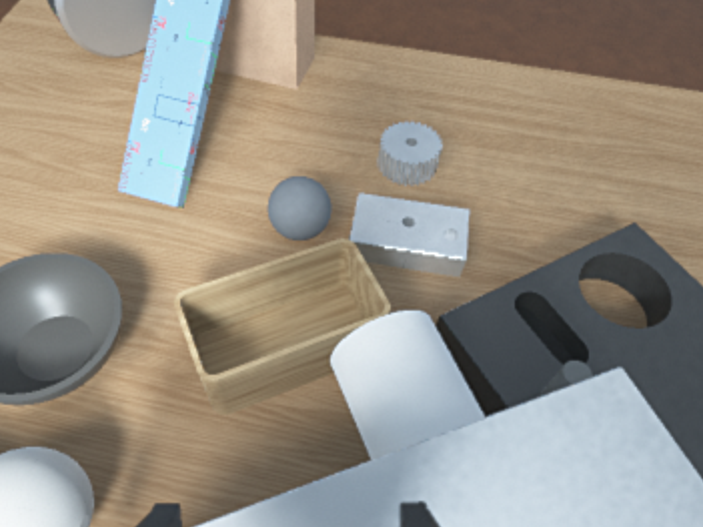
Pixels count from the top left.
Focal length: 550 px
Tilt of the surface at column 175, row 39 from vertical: 51 degrees
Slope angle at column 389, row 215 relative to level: 0 degrees
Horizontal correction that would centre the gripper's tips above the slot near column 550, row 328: 17.2 centimetres
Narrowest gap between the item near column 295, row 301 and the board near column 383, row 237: 1.9 centimetres
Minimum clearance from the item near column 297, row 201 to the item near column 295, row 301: 2.8 centimetres
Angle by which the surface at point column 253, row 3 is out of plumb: 0 degrees
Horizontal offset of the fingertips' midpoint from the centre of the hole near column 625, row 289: 22.3 centimetres
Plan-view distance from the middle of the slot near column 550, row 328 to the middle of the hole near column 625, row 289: 5.2 centimetres
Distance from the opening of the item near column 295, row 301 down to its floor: 4.0 centimetres
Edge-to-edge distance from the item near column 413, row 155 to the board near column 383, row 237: 2.9 centimetres
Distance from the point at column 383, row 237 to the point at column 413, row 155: 7.0 centimetres
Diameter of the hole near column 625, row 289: 4.9 centimetres
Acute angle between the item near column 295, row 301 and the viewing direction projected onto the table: 60 degrees
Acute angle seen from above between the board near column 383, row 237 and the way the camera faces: 86 degrees
